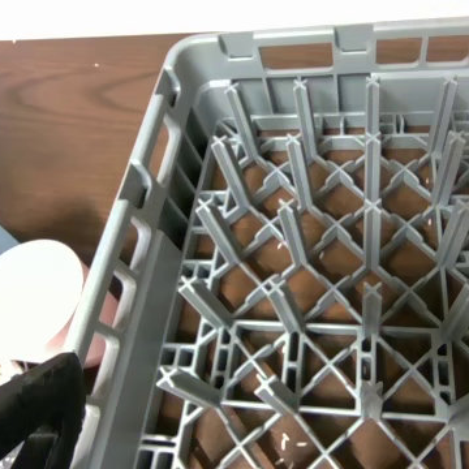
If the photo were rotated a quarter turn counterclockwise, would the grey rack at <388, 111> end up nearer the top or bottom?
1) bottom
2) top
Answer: 2) top
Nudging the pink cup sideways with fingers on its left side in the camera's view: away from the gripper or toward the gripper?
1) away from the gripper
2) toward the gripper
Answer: 2) toward the gripper
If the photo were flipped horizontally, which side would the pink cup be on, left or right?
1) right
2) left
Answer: 1) right
